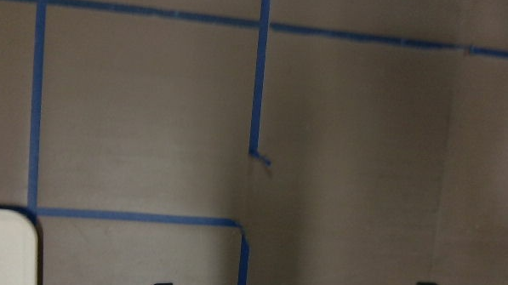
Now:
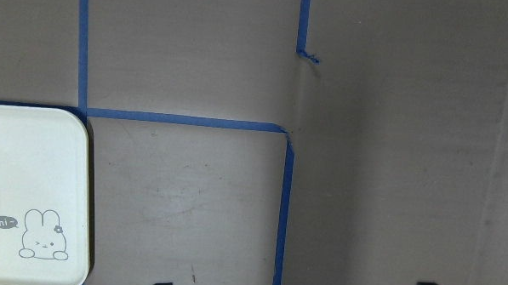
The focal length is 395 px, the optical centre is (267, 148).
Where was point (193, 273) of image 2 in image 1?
out of view
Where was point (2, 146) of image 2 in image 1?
out of view
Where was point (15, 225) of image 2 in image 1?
out of view
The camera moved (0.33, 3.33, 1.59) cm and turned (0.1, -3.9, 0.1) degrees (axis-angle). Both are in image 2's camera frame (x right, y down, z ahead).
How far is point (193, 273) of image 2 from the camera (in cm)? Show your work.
Match in image 1: out of view, so can't triangulate
Depth ≈ 48.3 cm
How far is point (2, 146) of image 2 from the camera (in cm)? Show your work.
Match in image 1: out of view, so can't triangulate
Depth ≈ 45.3 cm
